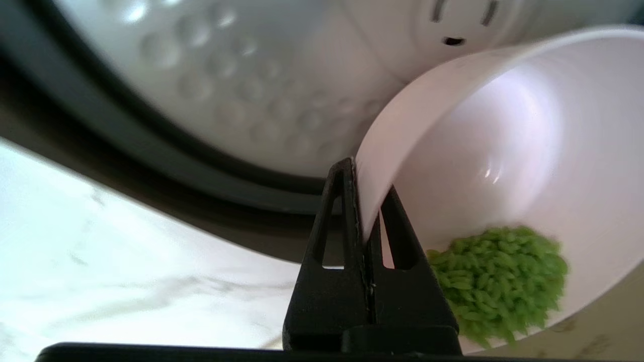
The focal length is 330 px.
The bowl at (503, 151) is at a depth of 15.5 centimeters.
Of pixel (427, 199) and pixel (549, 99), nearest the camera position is pixel (549, 99).
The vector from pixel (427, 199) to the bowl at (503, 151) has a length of 4.2 centimeters.
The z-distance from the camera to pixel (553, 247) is 15.5 centimeters.
